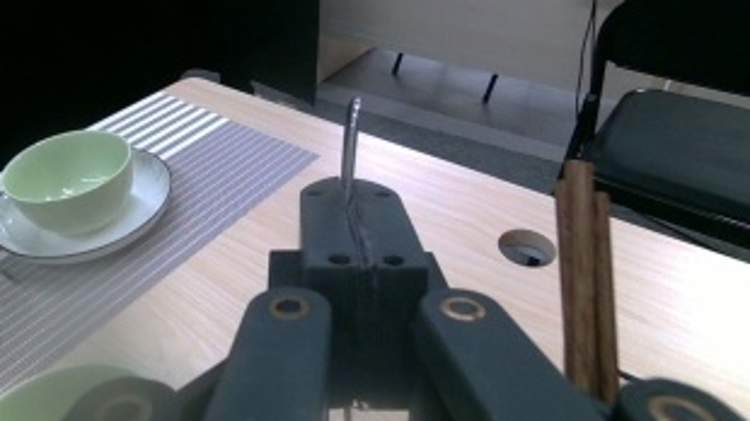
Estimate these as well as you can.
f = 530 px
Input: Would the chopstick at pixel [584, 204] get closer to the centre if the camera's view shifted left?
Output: No.
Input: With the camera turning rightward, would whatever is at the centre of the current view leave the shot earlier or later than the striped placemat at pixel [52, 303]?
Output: Later.
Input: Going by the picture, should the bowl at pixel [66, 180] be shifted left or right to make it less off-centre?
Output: Right.
